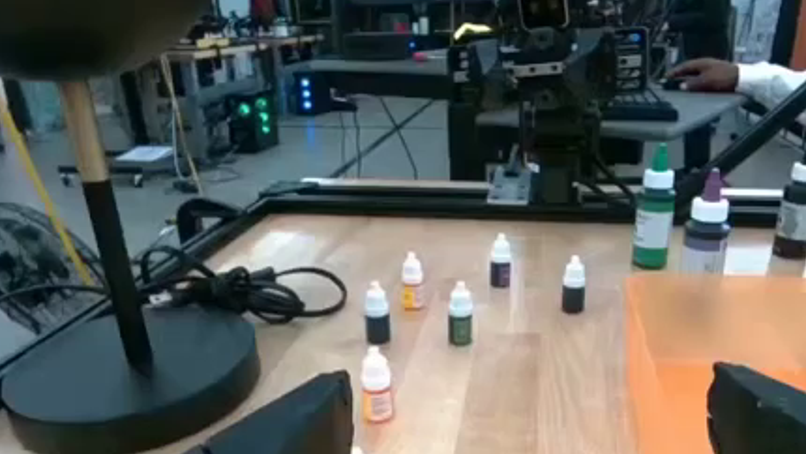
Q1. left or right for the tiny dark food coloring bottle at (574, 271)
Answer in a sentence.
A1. Horizontally, the tiny dark food coloring bottle at (574, 271) is offset from the gripper to the right.

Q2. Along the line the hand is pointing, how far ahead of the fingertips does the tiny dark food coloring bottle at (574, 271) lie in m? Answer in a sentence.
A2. The tiny dark food coloring bottle at (574, 271) lies ahead of the gripper tips, along the gripper axis, by 0.39 m.

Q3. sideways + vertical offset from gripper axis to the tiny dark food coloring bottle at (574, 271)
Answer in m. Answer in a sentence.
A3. To center the tiny dark food coloring bottle at (574, 271) on the tool axis, the gripper moves 0.08 m to the right and 0.12 m down.

